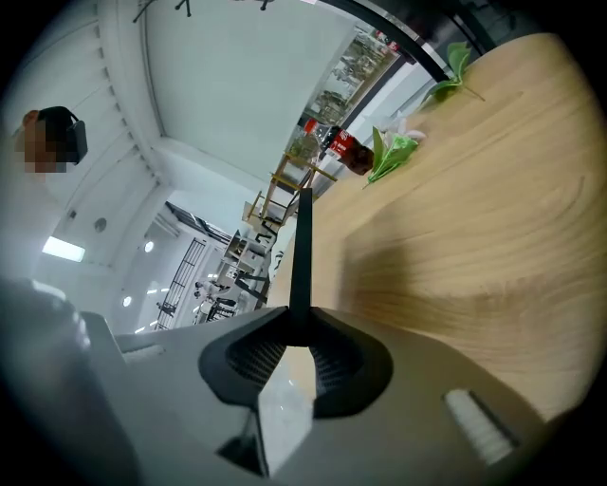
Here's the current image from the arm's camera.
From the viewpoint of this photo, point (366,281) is 0.17 metres away.
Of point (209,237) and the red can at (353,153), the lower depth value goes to the red can at (353,153).
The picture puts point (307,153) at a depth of 1.45 metres.
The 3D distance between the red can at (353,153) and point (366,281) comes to 0.24 metres.
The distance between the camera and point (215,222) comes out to 3.41 metres.
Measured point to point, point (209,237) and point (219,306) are 3.49 metres apart.
